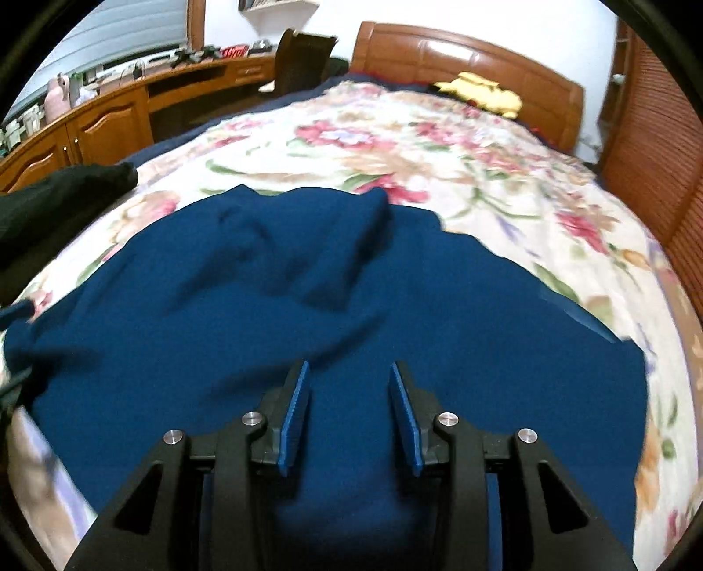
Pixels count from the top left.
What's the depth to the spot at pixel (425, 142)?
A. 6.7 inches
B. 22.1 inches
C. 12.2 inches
B
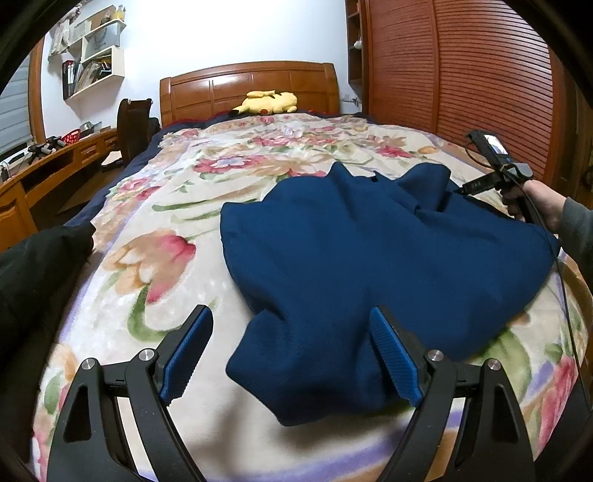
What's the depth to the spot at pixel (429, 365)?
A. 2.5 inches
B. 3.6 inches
A
